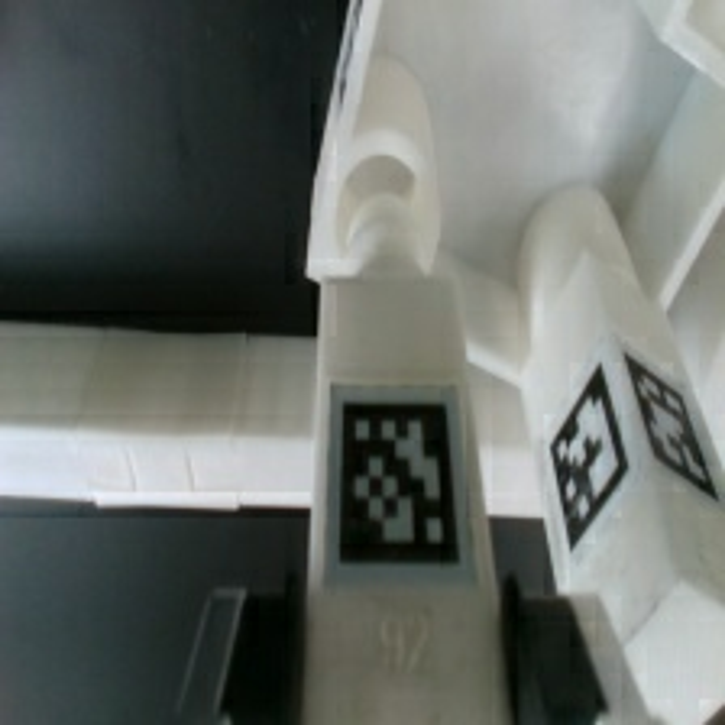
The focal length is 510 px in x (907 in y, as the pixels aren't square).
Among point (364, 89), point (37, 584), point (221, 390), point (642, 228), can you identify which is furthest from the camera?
point (37, 584)

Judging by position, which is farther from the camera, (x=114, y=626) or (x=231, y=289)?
(x=114, y=626)

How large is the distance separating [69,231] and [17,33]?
40mm

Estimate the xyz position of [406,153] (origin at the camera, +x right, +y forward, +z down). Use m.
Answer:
(0.010, 0.137, -0.031)

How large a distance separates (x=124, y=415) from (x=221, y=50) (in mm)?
77

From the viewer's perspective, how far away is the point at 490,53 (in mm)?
151

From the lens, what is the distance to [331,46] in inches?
6.01

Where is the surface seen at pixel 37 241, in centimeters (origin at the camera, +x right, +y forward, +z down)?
(-11.6, 18.0, -2.3)

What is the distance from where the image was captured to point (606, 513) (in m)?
0.117

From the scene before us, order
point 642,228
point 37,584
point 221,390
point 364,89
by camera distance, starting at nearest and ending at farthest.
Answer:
point 364,89, point 642,228, point 221,390, point 37,584

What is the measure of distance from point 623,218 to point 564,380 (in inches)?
2.05

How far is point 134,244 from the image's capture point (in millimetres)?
180

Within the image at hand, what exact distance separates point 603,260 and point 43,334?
191 millimetres

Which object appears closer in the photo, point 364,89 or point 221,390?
point 364,89

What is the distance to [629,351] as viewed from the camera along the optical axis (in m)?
0.127

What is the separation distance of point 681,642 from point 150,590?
0.769 feet

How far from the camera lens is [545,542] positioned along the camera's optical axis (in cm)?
24.3

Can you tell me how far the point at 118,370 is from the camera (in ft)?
0.604

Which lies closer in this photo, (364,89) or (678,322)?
(364,89)

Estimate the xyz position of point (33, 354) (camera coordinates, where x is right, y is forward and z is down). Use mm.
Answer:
(-120, 185, 0)

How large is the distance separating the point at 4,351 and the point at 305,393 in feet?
0.357

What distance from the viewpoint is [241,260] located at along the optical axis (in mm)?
182

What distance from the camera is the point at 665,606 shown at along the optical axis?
0.104 m
